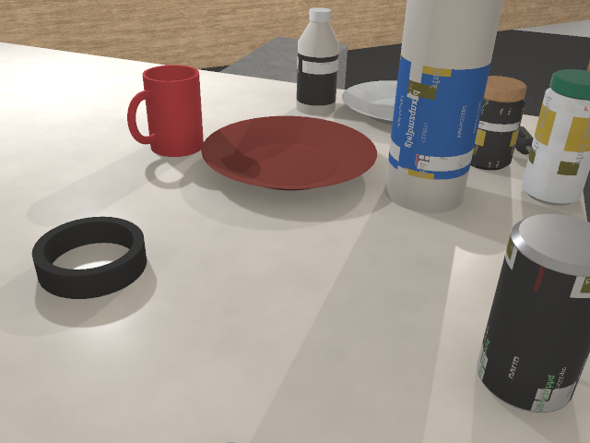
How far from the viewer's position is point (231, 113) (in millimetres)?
857

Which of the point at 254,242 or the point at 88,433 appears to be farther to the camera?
the point at 254,242

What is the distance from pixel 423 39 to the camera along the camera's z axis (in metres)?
0.538

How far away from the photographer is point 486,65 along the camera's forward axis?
0.552 m

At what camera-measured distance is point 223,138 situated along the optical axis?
2.394 ft

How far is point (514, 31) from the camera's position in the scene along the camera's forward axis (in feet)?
14.937

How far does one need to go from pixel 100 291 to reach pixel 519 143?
1.794ft

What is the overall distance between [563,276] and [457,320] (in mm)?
149

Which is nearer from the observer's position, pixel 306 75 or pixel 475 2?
pixel 475 2

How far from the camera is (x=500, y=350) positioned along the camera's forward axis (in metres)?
0.384

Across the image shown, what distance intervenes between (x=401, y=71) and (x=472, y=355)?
0.288 meters

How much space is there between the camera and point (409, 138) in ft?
1.934

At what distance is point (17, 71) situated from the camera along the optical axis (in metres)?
1.001

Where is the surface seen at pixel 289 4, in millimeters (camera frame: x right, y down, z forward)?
(-37, -1351, 3603)

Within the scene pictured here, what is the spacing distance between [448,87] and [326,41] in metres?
0.304

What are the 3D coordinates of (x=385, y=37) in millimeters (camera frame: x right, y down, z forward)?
(639, -1293, 4070)

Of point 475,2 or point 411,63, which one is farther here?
point 411,63

